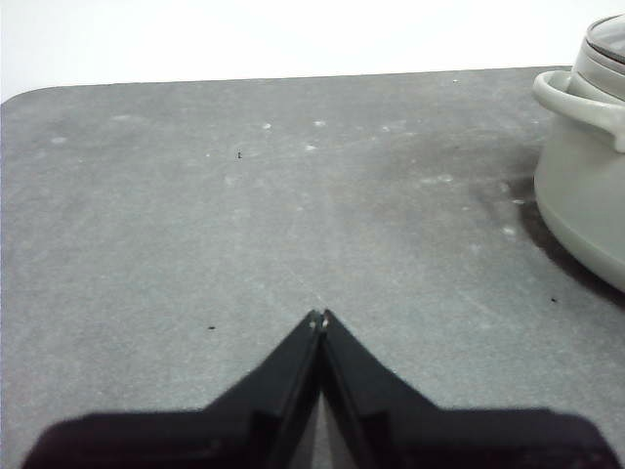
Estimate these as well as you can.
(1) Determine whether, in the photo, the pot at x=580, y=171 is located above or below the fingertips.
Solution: The pot at x=580, y=171 appears above the fingertips in the photo.
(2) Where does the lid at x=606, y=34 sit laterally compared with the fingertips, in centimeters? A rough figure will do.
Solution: Around 19 centimeters right.
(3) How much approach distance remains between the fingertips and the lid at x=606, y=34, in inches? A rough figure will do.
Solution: Around 8 inches forward.
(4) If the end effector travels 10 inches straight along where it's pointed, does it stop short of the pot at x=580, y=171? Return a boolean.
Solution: False
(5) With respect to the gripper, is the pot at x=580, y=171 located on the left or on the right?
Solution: Easy: right.
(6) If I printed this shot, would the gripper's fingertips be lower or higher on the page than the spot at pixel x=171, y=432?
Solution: In the shot, the gripper's fingertips appear higher than the spot at pixel x=171, y=432.
